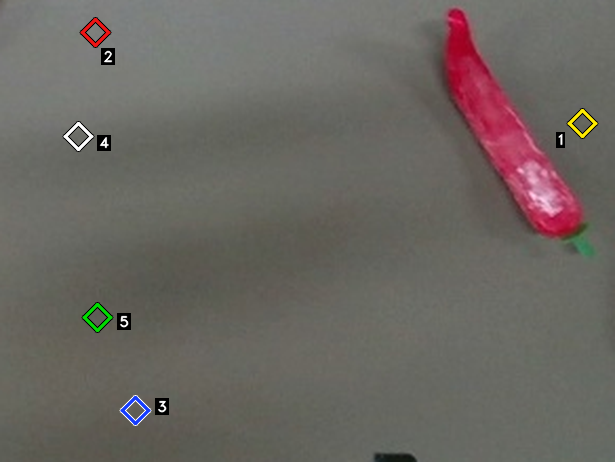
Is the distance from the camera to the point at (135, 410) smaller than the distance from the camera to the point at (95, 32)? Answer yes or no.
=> no
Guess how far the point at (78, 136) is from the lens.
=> 471 mm
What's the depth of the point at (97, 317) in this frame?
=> 507 mm
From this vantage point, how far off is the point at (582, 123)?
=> 512 mm
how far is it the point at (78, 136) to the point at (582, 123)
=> 301 mm
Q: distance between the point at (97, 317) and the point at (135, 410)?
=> 68 mm
